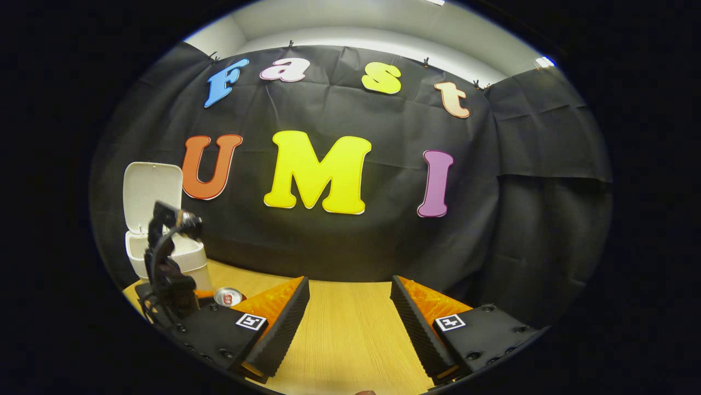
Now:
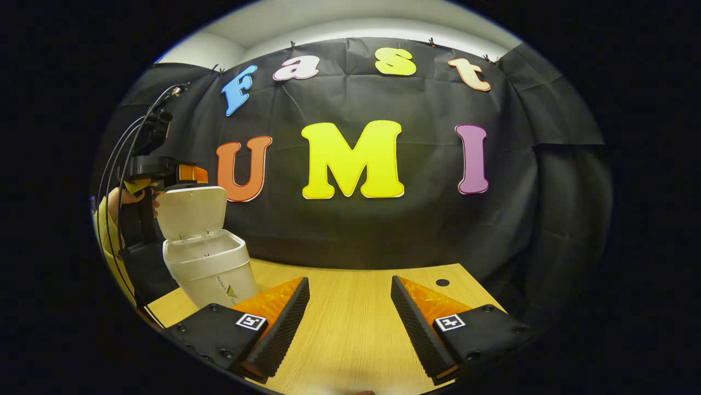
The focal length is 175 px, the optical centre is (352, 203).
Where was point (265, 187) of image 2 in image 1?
[227, 188]
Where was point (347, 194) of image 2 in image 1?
[308, 206]
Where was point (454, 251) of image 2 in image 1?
[407, 269]
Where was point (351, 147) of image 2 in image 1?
[319, 159]
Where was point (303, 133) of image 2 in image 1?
[274, 138]
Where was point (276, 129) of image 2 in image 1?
[249, 130]
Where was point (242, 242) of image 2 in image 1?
[200, 243]
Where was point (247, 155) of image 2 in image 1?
[215, 152]
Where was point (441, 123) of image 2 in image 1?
[411, 146]
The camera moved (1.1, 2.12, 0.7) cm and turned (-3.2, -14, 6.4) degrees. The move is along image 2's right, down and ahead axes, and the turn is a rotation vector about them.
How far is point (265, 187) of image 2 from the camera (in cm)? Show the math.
In image 1: (227, 188)
Lens distortion: too large to triangulate
Depth by eye ≈ 61.9 cm
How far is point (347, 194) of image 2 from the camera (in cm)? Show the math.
In image 1: (308, 206)
Lens distortion: small
Without the rotation = (308, 206) rotated by (3.2, 14, -6.4) degrees = (352, 199)
Parallax in x = 352 - 347 = 5 px, too small to triangulate
Depth by eye ≈ 59.0 cm
